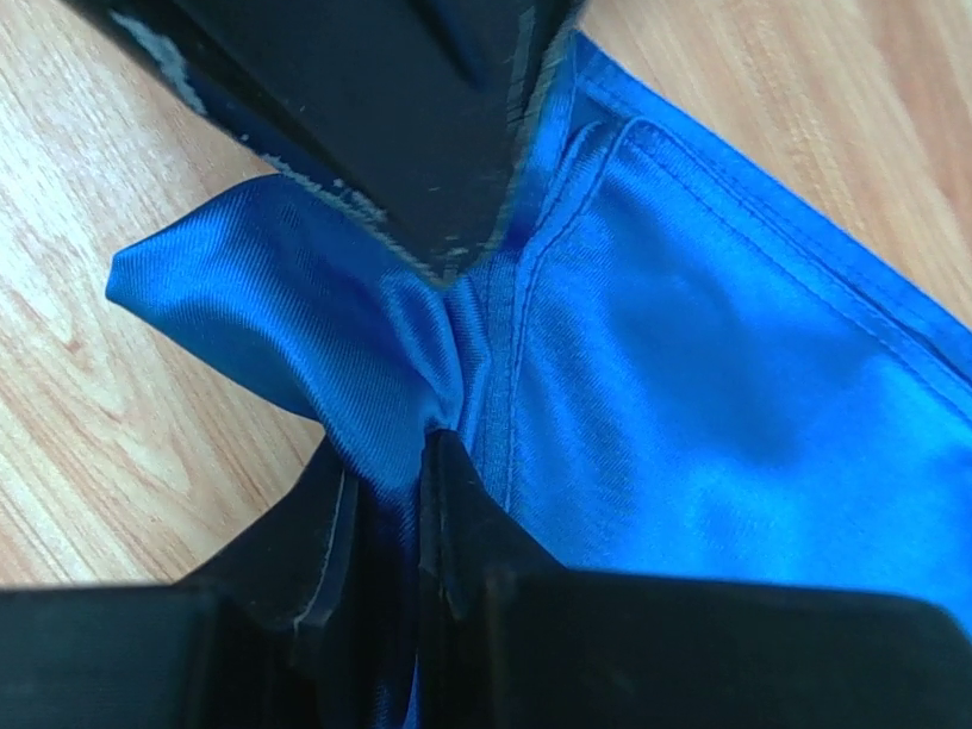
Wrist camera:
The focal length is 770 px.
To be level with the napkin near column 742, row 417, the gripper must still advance 1.8cm.
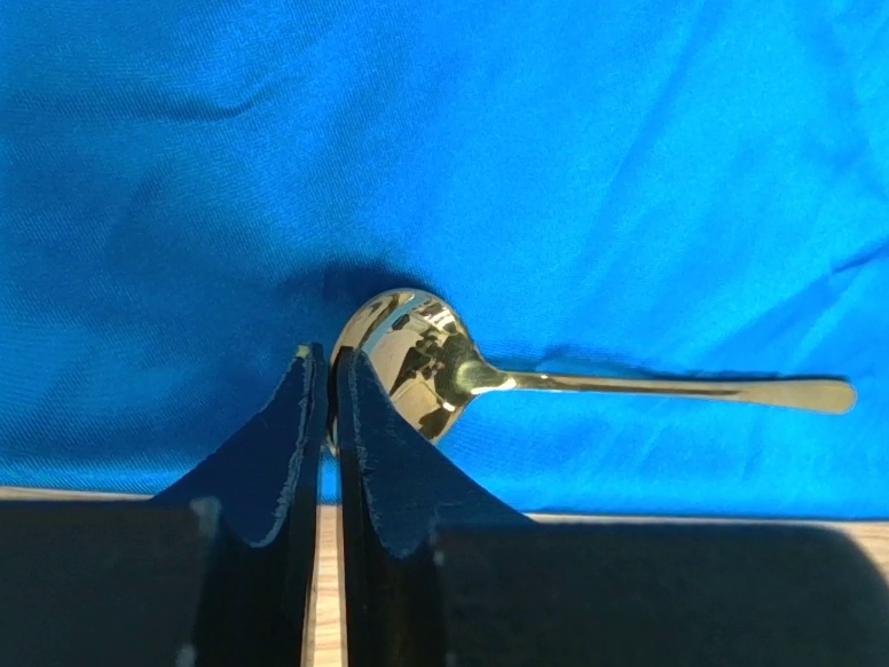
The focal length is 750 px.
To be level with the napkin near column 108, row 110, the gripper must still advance 2.4cm.
